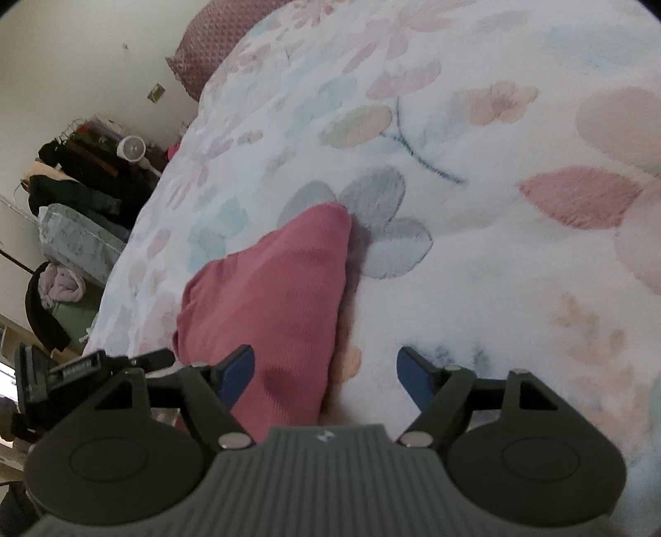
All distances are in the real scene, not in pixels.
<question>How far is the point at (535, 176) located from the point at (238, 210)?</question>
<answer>399mm.</answer>
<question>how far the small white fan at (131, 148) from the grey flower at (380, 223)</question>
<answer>2659mm.</answer>
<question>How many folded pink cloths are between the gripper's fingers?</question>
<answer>There is one folded pink cloth.</answer>
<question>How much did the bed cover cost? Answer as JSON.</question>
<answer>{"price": null, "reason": "The photo can't show what the bed cover cost."}</answer>
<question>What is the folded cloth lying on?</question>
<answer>A floral bed cover</answer>
